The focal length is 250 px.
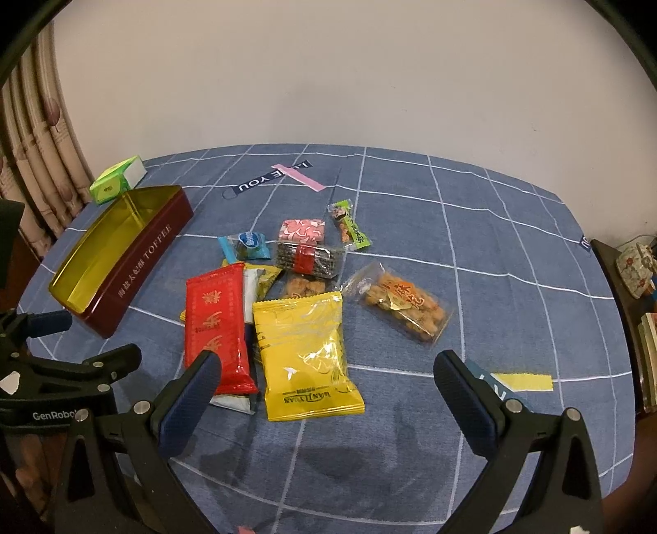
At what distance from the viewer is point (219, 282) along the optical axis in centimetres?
19.8

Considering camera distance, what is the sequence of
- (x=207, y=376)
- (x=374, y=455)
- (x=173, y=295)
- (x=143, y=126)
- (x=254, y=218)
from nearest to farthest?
(x=207, y=376) < (x=374, y=455) < (x=173, y=295) < (x=254, y=218) < (x=143, y=126)

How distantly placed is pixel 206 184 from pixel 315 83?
280mm

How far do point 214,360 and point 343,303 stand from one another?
0.154 metres

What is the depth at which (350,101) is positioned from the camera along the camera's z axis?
1.282 feet

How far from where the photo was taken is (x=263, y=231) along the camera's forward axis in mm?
303

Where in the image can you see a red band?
(308,259)

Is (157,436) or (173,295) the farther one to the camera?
(173,295)

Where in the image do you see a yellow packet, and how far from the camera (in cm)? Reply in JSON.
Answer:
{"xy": [306, 353], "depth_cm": 17.7}

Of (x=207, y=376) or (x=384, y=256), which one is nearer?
(x=207, y=376)

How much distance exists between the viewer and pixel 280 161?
425 millimetres

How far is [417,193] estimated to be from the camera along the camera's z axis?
0.345 meters

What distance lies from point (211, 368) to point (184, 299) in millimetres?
188

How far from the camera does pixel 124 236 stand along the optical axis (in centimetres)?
32.5

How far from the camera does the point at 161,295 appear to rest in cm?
24.8

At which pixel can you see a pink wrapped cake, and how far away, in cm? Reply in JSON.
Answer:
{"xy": [302, 231], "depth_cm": 26.4}

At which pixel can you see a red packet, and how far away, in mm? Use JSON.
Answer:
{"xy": [216, 321], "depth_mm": 181}

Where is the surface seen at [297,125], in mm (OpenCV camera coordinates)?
(-62, -314, 447)

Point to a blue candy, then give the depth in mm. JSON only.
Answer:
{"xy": [246, 242], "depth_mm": 258}

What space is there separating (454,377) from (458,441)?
0.124 m

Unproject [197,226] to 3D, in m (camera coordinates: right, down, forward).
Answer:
(-0.186, -0.075, 0.322)

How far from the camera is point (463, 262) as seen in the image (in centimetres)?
26.1
